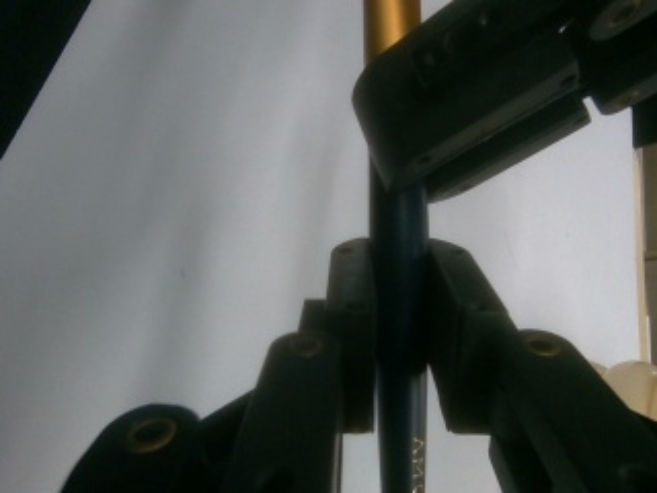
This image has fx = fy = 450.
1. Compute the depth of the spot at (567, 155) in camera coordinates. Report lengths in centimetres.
36.6
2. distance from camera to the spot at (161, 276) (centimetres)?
14.6
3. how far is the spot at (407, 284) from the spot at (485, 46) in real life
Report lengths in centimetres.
4.4
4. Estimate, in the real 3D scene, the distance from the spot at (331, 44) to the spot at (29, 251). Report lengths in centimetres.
14.9
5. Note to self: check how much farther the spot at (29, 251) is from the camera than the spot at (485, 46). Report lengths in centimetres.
5.3
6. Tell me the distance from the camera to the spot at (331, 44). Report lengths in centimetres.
20.6
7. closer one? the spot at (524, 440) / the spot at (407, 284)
spot at (524, 440)
